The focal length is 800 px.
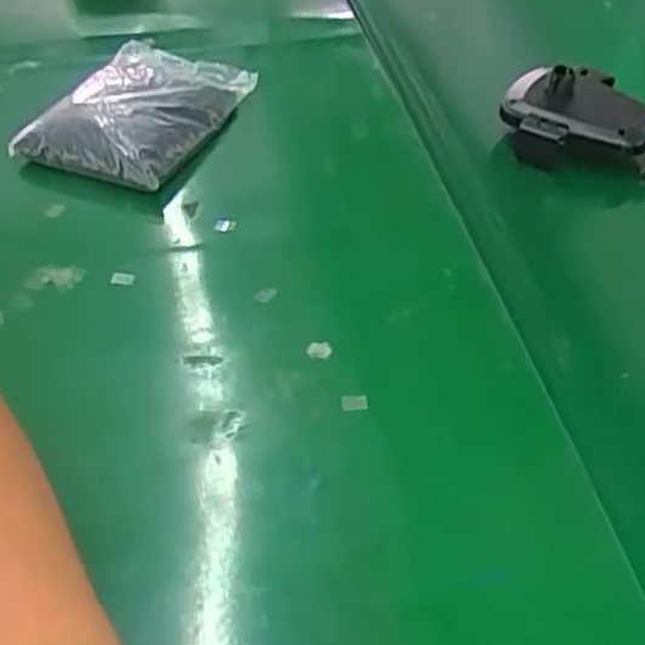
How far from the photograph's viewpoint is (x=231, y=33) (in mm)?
642

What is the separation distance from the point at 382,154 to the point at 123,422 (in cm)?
26.4

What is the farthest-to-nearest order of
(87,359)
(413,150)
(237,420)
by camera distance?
1. (413,150)
2. (87,359)
3. (237,420)

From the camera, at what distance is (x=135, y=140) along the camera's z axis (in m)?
0.514

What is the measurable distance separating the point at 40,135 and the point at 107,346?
16.8cm

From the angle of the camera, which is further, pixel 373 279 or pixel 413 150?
pixel 413 150

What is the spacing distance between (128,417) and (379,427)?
12.8 cm

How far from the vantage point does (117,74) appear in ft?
1.896

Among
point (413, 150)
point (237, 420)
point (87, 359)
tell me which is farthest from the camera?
point (413, 150)

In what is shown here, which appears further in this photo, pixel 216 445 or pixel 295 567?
pixel 216 445

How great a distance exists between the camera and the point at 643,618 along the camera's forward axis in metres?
0.321

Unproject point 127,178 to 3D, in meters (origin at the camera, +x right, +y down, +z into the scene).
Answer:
(-0.124, -0.091, 0.514)

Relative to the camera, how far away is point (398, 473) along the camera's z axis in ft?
1.224

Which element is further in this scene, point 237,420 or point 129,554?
point 237,420

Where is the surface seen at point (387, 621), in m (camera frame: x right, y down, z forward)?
(0.027, 0.123, 0.325)

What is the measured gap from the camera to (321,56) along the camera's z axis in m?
0.656

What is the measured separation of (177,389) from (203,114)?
224 mm

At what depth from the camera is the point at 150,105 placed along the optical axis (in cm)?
54.0

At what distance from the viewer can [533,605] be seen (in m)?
0.326

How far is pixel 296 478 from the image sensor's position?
373 millimetres

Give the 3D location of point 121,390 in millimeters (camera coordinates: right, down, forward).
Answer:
(-106, 36, 421)

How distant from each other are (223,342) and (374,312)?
0.085m

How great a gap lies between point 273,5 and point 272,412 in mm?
448
